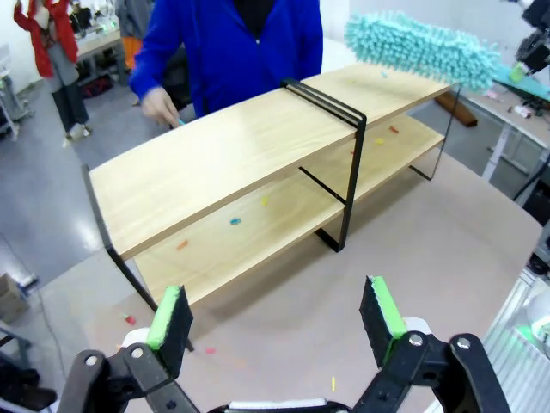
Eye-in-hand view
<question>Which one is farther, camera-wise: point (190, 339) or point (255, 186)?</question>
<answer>point (190, 339)</answer>
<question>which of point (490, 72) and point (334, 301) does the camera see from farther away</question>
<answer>point (334, 301)</answer>
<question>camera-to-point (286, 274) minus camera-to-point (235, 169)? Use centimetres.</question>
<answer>27.6 cm</answer>
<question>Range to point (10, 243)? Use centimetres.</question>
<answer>166.5 cm</answer>
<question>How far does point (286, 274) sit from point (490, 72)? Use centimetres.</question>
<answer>58.5 cm</answer>
